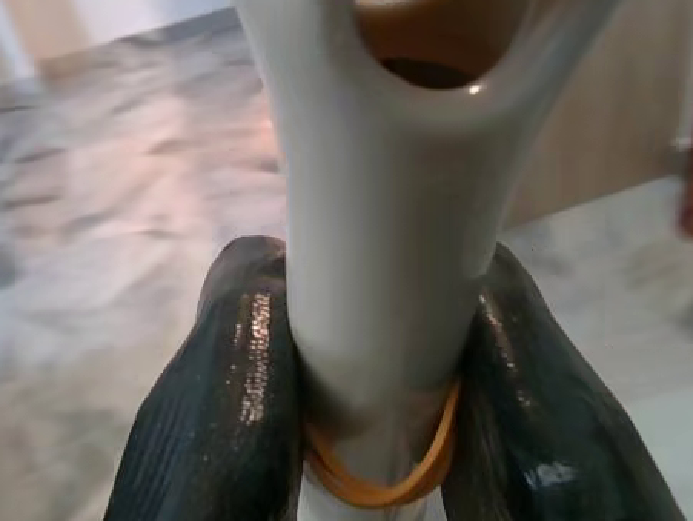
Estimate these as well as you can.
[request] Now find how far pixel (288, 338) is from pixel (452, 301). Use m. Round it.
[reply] 0.02
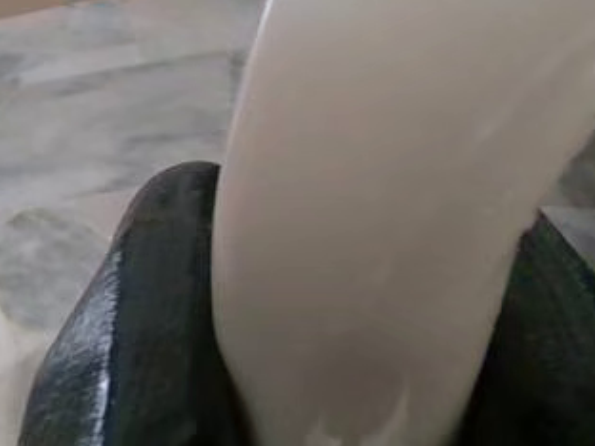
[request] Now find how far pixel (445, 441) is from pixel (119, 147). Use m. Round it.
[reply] 1.10
